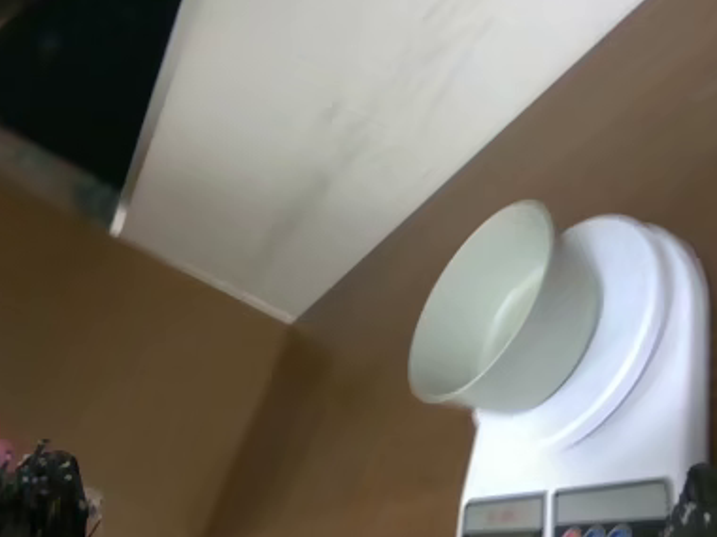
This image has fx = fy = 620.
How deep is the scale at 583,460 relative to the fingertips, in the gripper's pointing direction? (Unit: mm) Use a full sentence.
Counting only the direction the gripper points, the scale at 583,460 is ahead of the jaw tips by 153 millimetres.

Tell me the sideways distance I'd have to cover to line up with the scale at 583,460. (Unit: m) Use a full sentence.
In the left-right direction, the scale at 583,460 is displaced from the claw by 0.092 metres right.

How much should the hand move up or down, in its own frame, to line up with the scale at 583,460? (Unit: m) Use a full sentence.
For the arm to point straight at the scale at 583,460, its up/down shift in the gripper frame is 0.132 metres down.

